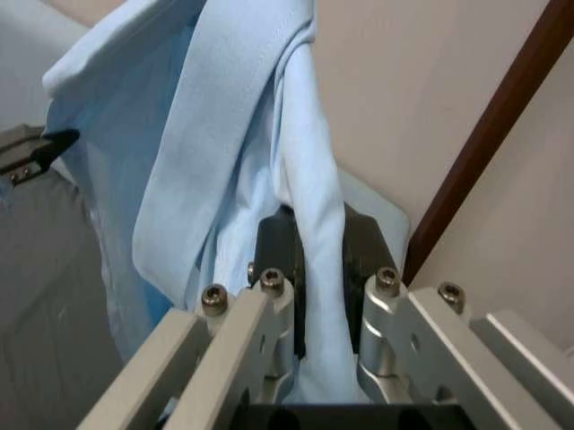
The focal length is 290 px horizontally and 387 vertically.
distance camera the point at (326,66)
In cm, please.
~64.7 cm

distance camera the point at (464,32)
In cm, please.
~52.9 cm

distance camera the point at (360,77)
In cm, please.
~63.0 cm

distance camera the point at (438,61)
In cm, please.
~56.3 cm

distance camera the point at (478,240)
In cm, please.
~67.1 cm

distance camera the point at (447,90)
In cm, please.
~57.8 cm

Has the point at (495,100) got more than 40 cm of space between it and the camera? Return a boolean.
true

